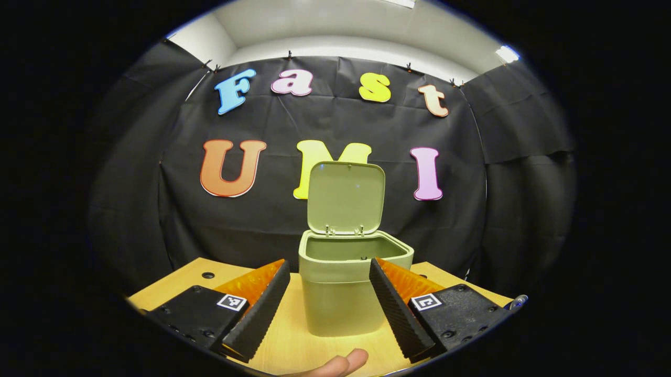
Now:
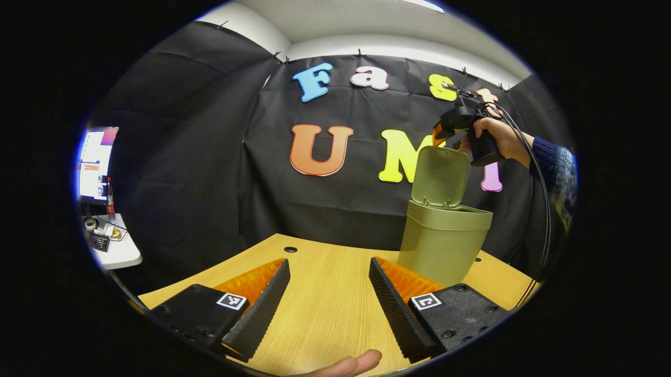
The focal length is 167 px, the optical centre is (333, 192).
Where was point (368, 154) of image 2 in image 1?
[282, 170]
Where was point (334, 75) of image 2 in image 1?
[256, 82]
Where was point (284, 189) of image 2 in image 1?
[198, 212]
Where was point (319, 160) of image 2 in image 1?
[229, 179]
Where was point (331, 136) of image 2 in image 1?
[242, 152]
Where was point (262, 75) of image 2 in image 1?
[187, 87]
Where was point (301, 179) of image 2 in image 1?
[212, 201]
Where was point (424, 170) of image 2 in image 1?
[322, 192]
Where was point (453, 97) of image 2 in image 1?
[386, 98]
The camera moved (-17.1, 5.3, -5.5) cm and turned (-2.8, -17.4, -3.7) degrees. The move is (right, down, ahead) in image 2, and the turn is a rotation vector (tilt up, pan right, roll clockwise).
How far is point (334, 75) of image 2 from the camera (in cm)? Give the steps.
In image 1: (256, 82)
Lens distortion: too large to triangulate
Depth ≈ 76.8 cm
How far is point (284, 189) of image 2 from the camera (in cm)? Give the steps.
In image 1: (198, 212)
Lens distortion: too large to triangulate
Depth ≈ 75.6 cm
